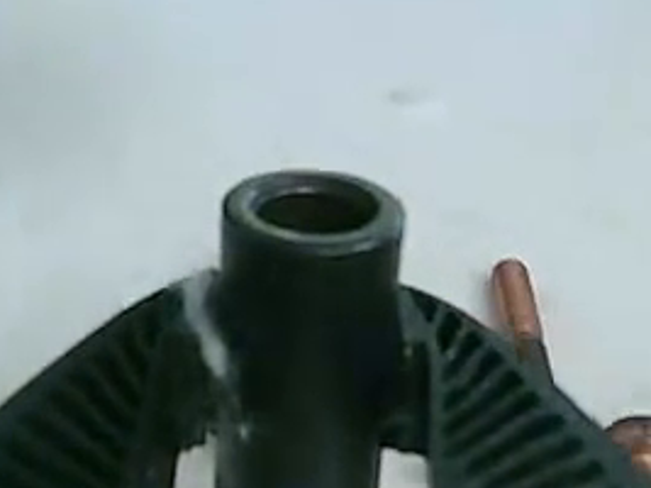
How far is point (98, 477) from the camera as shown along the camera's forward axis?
99mm

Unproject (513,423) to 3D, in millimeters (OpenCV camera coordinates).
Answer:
(18, 17, 105)

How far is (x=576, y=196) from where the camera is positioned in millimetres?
314

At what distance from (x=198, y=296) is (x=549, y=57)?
0.264 metres

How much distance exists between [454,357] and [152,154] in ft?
0.675

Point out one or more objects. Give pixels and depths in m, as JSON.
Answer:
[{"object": "black sleeve", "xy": [313, 254], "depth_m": 0.112}]

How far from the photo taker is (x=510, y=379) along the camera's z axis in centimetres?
11.2

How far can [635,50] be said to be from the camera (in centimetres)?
37.1

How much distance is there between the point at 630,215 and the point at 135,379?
22.6 cm

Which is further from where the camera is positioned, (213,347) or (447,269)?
(447,269)

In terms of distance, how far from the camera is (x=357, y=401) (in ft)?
0.397

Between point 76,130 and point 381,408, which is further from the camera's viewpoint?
point 76,130

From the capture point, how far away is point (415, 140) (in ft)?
1.067

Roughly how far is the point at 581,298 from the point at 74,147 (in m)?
0.144

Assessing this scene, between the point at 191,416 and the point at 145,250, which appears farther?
the point at 145,250

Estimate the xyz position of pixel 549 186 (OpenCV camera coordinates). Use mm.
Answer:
(65, -17, 317)

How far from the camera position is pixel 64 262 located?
0.278m

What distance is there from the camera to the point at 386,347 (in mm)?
121
